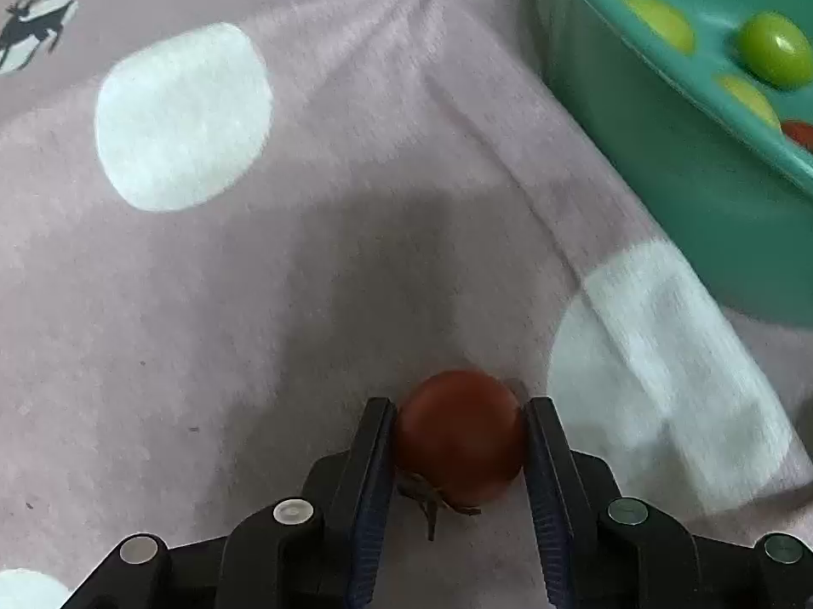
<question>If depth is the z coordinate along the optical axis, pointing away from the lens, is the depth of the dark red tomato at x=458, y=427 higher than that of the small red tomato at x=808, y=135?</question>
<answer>no</answer>
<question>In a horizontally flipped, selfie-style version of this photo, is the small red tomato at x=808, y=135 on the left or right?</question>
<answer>left</answer>
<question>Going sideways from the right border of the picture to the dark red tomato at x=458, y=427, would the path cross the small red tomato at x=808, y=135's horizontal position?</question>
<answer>yes</answer>
